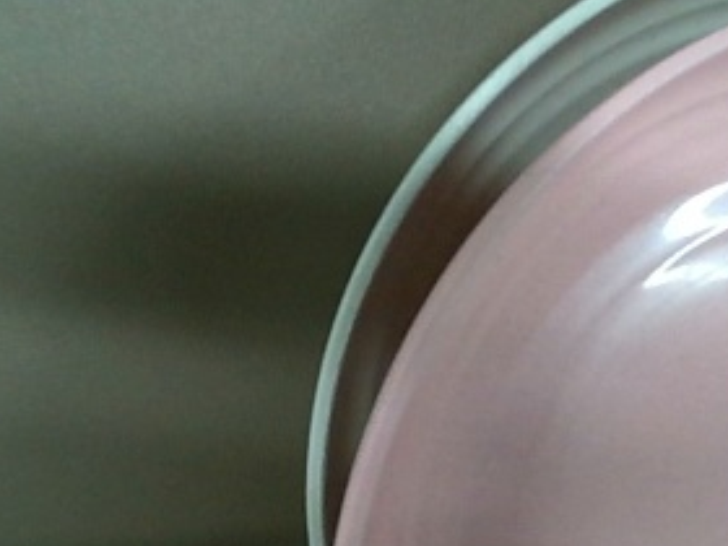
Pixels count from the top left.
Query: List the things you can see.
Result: A pink dish, a pale-rimmed round dish, a grey-green surface
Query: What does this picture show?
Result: It shows a close view of a glossy pink dish resting inside a pale-rimmed round dish on a dull grey-green surface.
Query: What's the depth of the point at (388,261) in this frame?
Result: 0.173 m.
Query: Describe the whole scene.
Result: A shiny pink plate or bowl sits inside another round dish with a pale greenish rim, and both are cut off by the right and bottom of the photo. The surface on the left is plain, dull grey-green with a dark shadow across it. Bright light reflects off the pink dish.
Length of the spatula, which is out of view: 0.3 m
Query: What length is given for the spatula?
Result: The spatula's length is given as 0.3 m.
